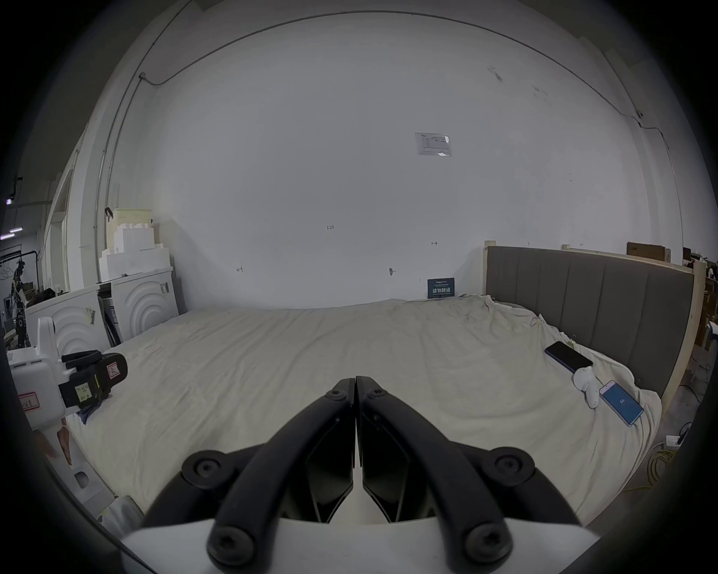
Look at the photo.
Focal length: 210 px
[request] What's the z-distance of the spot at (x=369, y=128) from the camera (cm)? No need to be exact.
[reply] 107
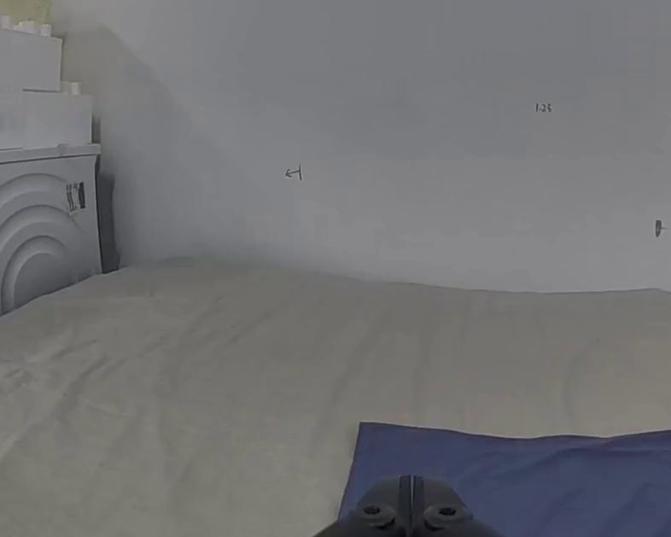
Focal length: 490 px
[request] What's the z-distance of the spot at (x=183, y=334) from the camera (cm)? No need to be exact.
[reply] 82
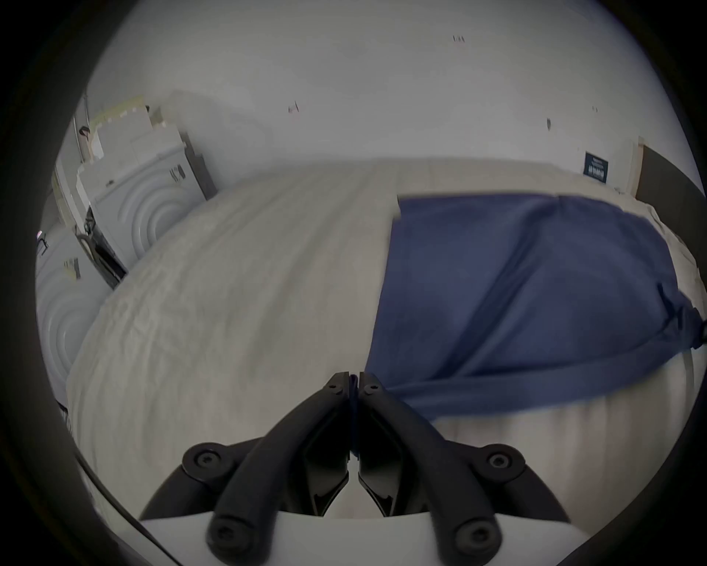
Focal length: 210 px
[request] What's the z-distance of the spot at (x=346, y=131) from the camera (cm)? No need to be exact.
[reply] 65
